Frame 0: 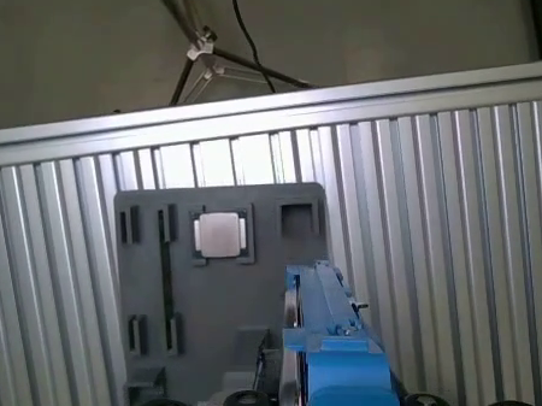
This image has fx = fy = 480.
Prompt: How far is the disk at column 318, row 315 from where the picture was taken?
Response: 15 cm

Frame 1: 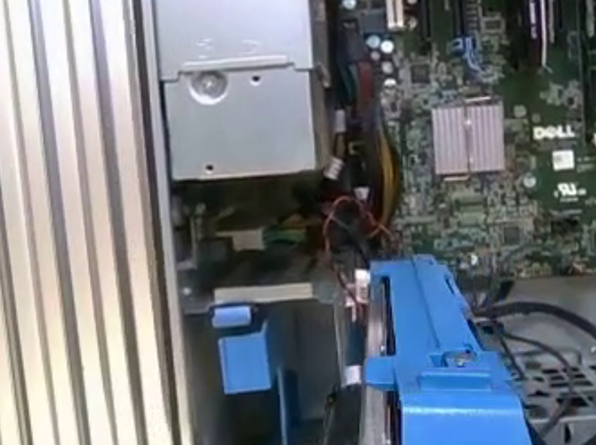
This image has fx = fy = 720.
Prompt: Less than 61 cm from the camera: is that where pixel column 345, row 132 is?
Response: yep

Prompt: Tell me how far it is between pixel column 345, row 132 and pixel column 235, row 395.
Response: 16 cm

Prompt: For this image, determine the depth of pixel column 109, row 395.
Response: 51 cm

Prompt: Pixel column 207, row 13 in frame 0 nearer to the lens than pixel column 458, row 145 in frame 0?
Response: nope

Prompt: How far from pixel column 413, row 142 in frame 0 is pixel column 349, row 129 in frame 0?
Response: 6 cm

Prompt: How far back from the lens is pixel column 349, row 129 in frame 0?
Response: 47 cm

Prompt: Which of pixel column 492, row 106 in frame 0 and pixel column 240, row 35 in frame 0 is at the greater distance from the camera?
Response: pixel column 240, row 35 in frame 0

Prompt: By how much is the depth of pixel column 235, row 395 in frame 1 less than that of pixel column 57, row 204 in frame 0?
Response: 8 cm

